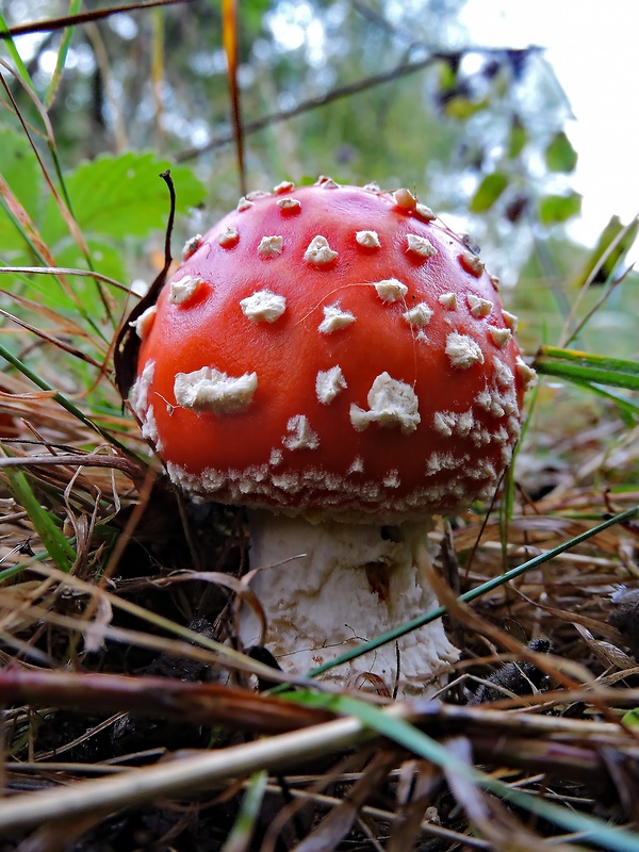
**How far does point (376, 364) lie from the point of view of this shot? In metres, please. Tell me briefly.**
0.142 metres, roughly.

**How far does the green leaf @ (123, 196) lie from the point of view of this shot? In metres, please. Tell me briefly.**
0.230 metres, roughly.

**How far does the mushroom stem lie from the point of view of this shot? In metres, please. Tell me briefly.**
0.163 metres, roughly.

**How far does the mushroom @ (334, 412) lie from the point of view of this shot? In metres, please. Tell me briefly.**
0.141 metres, roughly.

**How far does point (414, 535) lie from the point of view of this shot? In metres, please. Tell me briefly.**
0.170 metres, roughly.

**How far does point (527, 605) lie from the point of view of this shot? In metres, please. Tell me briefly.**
0.184 metres, roughly.

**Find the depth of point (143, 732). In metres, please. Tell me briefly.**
Close to 0.135 metres.

